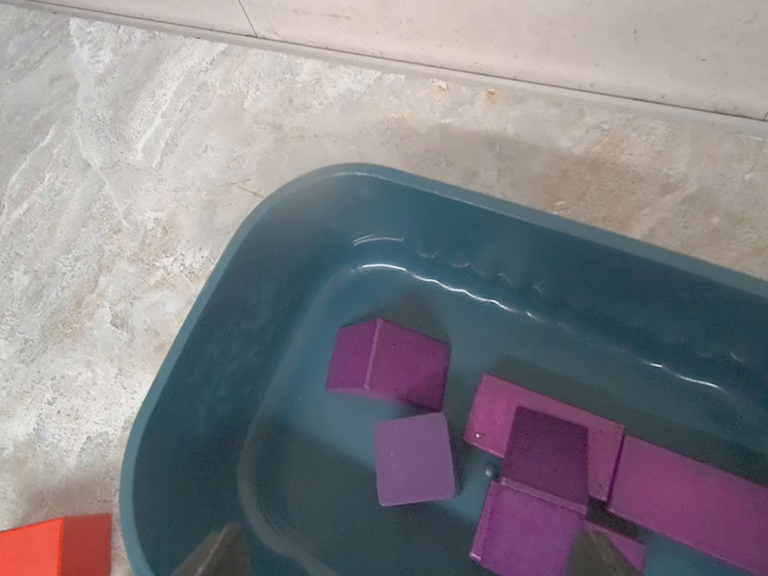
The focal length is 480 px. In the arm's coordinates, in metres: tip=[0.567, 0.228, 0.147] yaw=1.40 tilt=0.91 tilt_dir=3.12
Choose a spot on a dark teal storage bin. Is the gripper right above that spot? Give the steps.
Dark teal storage bin: at (199, 418)
Going straight down, the gripper lands at: (464, 528)
Error right in the image ≈ -0.109 m
Error up in the image ≈ 0.039 m
Image right, in the arm's axes = (cos(yaw), sin(yaw)) = (cos(1.40), sin(1.40)) = (0.170, 0.985)
Image up, in the arm's axes = (-sin(yaw), cos(yaw)) = (-0.985, 0.170)
Move = error right × image right + error up × image up = -0.109 × (0.170, 0.985) + 0.039 × (-0.985, 0.170) = (-0.057, -0.101) m
New position = tip + move = (0.567, 0.228) + (-0.057, -0.101) = (0.510, 0.127) m
Distance to move = √((-0.057)² + (-0.101)²) = 0.116 m
Lined up (within 0.02 m)? 0.116 ≥ 0.02, so no
